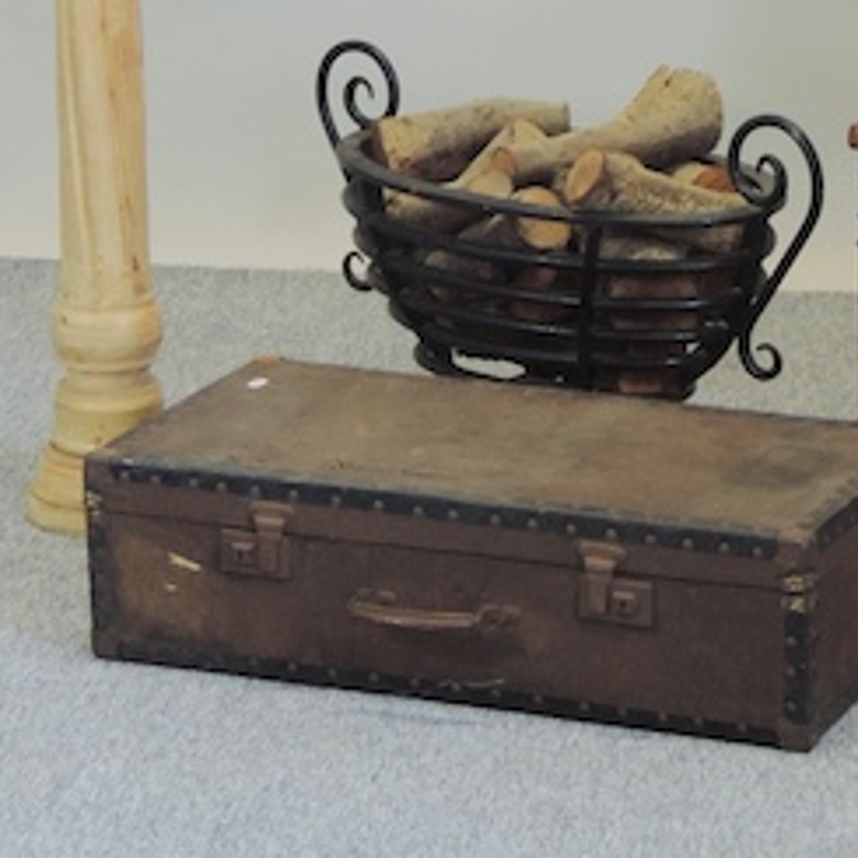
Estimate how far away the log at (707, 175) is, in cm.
363.5
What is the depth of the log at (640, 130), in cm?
364.1
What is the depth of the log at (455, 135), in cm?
363.7
